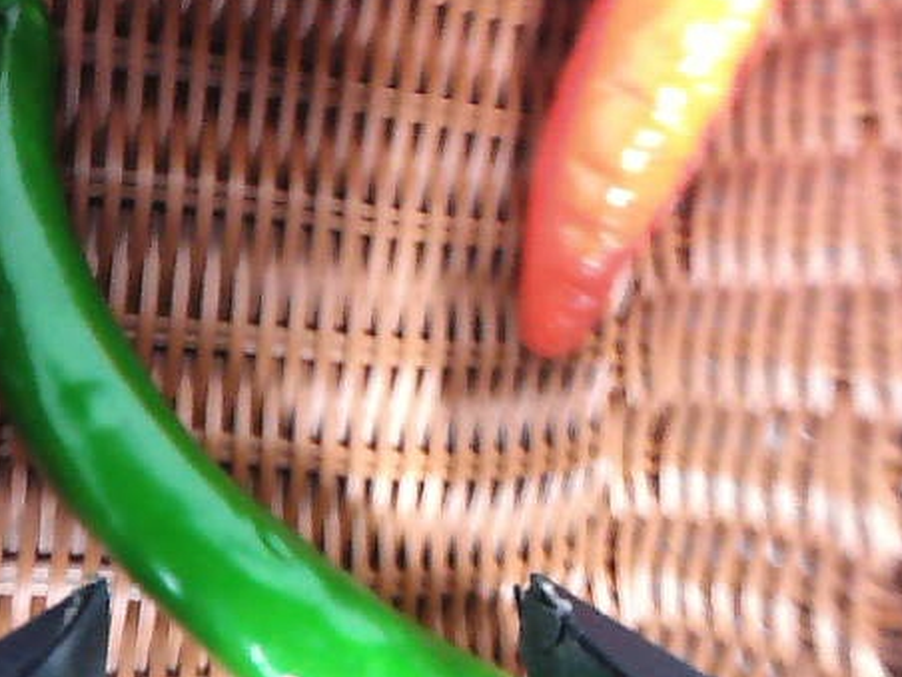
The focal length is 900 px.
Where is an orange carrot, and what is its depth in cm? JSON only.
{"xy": [645, 112], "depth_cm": 15.2}
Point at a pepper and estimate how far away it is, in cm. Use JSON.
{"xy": [188, 524], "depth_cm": 13.6}
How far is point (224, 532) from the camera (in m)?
0.137
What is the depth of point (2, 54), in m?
0.141
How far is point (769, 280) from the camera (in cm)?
16.2
